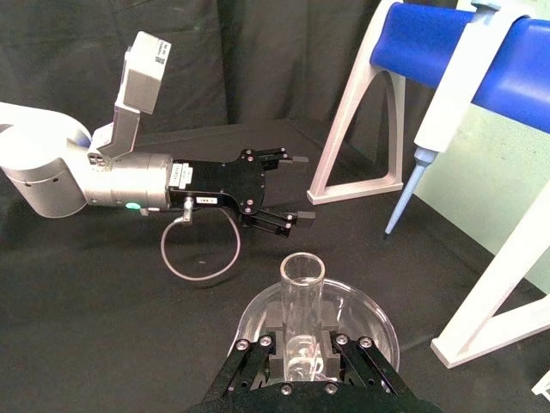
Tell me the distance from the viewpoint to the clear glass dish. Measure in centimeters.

20.1 cm

